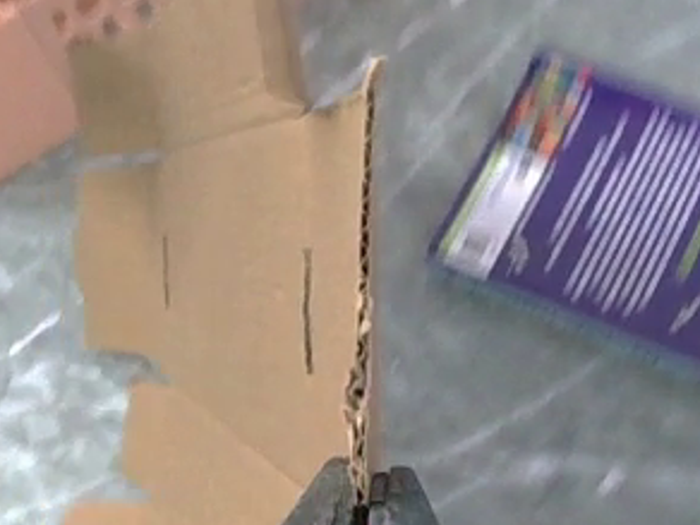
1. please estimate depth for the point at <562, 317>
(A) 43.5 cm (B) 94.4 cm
(A) 43.5 cm
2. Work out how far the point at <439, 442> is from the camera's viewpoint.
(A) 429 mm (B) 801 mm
(A) 429 mm
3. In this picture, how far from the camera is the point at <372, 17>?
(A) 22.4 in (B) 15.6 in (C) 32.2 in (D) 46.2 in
(A) 22.4 in
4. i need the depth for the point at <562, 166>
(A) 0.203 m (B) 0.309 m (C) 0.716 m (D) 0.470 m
(D) 0.470 m
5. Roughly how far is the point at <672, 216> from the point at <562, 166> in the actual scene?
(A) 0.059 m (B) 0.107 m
(A) 0.059 m
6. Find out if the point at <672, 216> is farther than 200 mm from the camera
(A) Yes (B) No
(A) Yes
